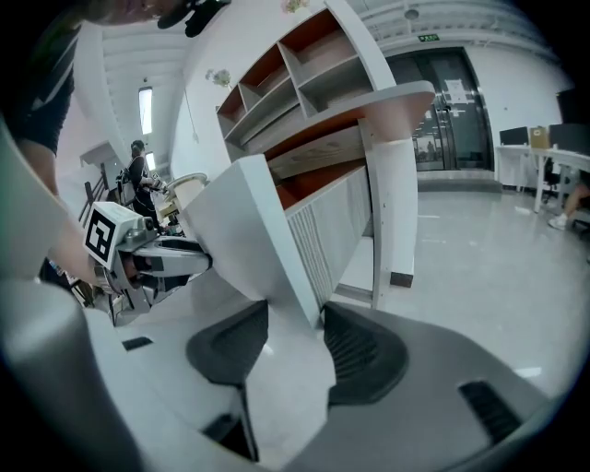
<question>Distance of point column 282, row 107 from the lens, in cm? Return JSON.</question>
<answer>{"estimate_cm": 45.2}</answer>
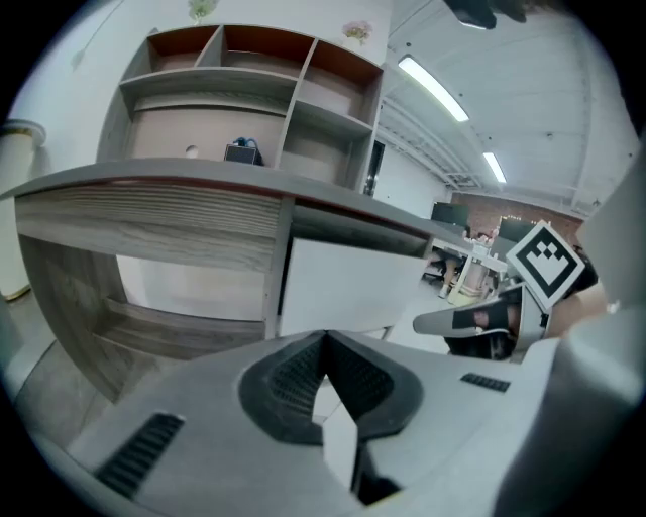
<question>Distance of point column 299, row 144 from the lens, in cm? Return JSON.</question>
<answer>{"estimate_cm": 35.4}</answer>
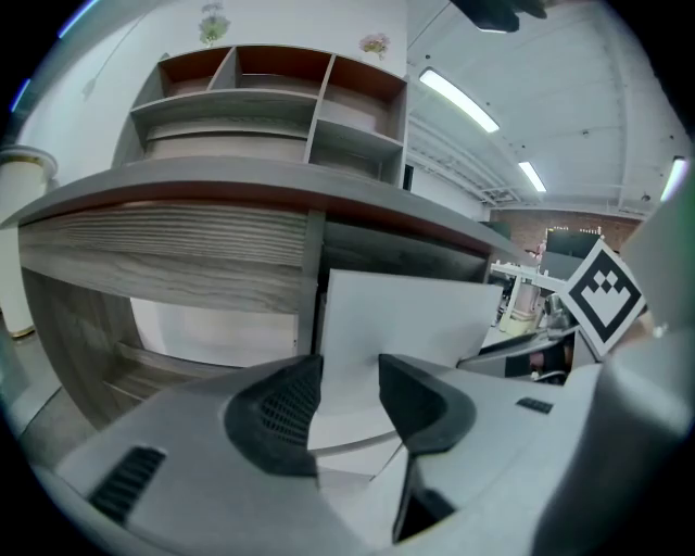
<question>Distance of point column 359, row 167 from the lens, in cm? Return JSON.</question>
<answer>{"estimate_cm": 37.8}</answer>
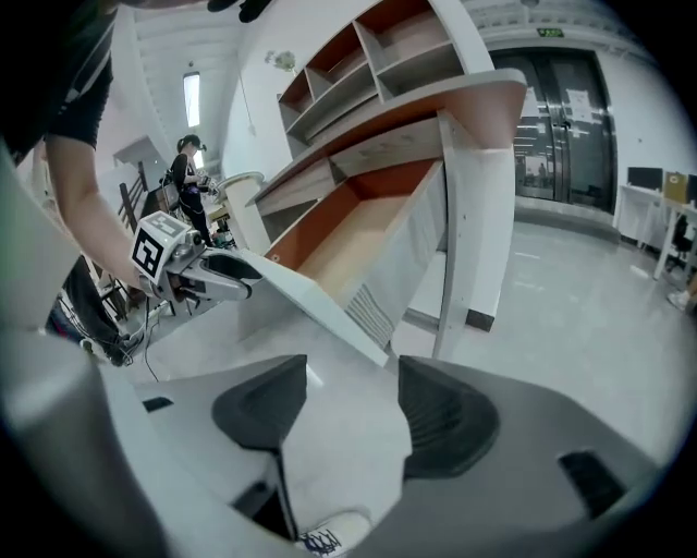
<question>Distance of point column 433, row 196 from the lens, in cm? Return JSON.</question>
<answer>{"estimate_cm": 14.8}</answer>
